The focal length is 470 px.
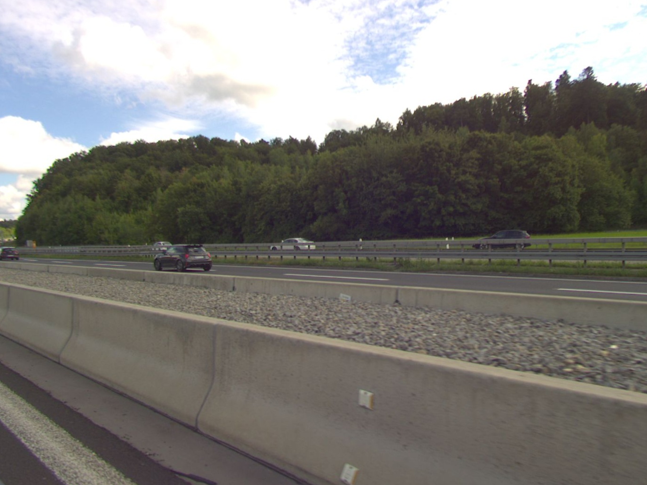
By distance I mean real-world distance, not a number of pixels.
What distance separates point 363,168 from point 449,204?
13102mm

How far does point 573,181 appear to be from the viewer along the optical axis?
61.5 m

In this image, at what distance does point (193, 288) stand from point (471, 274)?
1434 centimetres

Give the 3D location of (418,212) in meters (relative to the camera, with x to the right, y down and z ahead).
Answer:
(13.91, -4.26, 67.62)

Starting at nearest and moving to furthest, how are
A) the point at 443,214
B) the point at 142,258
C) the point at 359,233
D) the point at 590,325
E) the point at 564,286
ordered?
1. the point at 590,325
2. the point at 564,286
3. the point at 142,258
4. the point at 443,214
5. the point at 359,233

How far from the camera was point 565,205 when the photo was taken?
5970 cm

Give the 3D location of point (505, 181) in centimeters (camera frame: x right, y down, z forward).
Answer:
(2450, -798, 6181)

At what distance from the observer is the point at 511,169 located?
61.0m

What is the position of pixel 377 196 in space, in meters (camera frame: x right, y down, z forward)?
(7.34, -6.19, 63.45)

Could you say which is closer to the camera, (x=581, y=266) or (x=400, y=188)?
(x=581, y=266)

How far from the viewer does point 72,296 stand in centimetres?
870

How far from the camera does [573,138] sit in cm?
7507

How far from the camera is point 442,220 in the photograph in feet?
216

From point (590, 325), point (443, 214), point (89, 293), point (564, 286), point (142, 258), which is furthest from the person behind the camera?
point (443, 214)

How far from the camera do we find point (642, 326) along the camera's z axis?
3852 millimetres

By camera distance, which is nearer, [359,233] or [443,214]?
[443,214]

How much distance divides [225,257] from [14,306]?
47.8 ft

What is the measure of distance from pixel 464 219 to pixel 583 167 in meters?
23.8

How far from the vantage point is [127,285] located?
10009 mm

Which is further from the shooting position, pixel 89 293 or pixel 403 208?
pixel 403 208

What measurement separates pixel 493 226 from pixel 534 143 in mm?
18564

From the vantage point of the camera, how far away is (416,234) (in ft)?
217

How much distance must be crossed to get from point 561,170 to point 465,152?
13132mm
